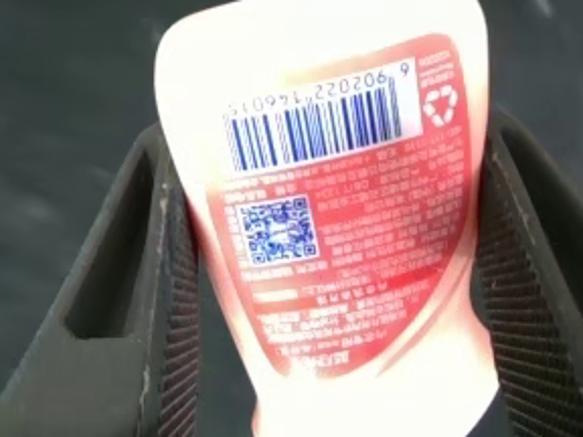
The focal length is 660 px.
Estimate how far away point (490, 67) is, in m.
0.22
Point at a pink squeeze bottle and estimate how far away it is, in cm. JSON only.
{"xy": [322, 77], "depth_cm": 9.4}
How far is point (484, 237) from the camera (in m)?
0.11
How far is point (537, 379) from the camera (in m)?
0.09
